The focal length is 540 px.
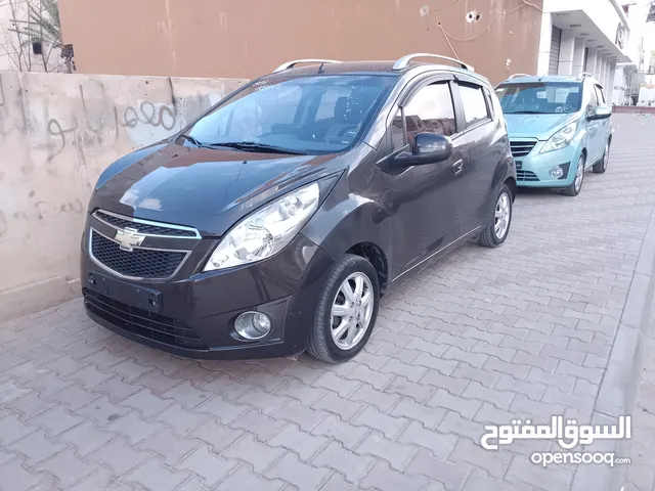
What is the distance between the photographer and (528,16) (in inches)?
511

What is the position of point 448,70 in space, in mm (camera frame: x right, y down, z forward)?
(1034, -1496, 4586)

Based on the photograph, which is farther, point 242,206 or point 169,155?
point 169,155

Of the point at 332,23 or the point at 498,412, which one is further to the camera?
the point at 332,23

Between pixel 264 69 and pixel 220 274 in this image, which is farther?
pixel 264 69

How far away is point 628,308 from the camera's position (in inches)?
168

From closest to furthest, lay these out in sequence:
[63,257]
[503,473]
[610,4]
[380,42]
[503,473] → [63,257] → [380,42] → [610,4]

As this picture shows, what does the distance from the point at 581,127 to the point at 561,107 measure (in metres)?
0.53

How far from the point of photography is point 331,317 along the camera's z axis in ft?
10.4

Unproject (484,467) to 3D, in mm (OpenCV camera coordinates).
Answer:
(743, 1053, 2545)

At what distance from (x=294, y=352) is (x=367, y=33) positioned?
10.6 meters

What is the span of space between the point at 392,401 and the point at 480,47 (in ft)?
35.6

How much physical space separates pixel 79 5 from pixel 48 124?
14.9m

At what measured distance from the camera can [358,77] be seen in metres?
3.99

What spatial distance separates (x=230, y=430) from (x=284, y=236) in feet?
3.45

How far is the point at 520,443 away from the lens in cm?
272

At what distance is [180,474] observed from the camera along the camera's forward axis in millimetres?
2516

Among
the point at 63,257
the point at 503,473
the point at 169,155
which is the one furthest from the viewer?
the point at 63,257

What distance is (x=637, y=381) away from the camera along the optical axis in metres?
3.39

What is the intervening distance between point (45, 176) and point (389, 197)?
2702 mm

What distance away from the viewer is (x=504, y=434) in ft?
9.13

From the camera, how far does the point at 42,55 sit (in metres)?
21.6

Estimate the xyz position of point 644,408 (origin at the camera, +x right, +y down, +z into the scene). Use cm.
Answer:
(187, 97, 318)
